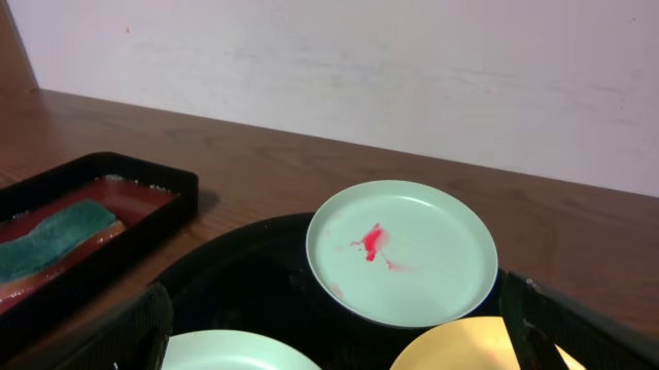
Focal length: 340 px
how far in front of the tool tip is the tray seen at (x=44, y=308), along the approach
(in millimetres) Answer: 122 millimetres
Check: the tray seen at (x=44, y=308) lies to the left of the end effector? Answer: yes
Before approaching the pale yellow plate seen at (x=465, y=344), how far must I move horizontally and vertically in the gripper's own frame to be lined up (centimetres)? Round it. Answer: right: 11 centimetres / down: 15 centimetres
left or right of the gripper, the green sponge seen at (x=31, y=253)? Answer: left
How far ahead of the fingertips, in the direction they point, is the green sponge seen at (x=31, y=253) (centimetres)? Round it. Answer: 18 centimetres
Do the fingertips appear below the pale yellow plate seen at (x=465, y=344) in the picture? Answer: no
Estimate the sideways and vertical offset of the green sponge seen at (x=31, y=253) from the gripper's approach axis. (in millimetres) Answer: left: 274 millimetres / down: 115 millimetres
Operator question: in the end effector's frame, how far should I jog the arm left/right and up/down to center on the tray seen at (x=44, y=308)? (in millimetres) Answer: left: 221 millimetres / down: 126 millimetres
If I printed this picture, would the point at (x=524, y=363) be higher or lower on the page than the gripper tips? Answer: lower
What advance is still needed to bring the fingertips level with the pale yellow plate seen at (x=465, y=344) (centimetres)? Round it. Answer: 11 centimetres
